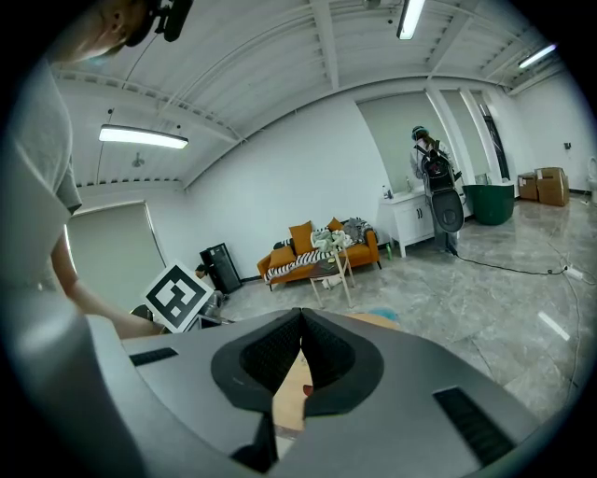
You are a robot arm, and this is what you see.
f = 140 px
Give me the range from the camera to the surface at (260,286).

Depth: 2.58m.

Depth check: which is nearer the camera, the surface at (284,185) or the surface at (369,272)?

That's the surface at (369,272).

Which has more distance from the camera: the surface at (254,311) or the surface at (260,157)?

The farther one is the surface at (260,157).

